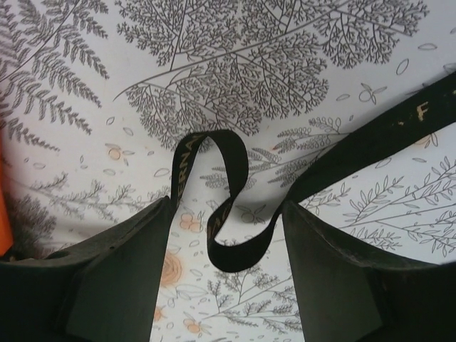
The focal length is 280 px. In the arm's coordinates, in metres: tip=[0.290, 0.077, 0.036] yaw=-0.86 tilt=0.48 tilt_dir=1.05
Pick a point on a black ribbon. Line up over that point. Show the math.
Black ribbon: at (428, 112)
Spot straight below the gripper: (233, 186)
Gap right in the picture ≈ 0.098 m
Gap up in the picture ≈ 0.048 m
Picture right, in the arm's axes = (cos(yaw), sin(yaw)) = (cos(-0.86), sin(-0.86)) = (0.652, -0.758)
Picture up, in the arm's axes = (-sin(yaw), cos(yaw)) = (0.758, 0.652)
Move = gap right * picture right + gap up * picture up = 0.098 * (0.652, -0.758) + 0.048 * (0.758, 0.652) = (0.100, -0.043) m
New position = tip + move = (0.290, 0.077) + (0.100, -0.043) = (0.390, 0.034) m
Length of the move = sqrt(0.100^2 + (-0.043)^2) = 0.109 m
Lined up before the move (within 0.02 m)? 0.109 >= 0.02, so no
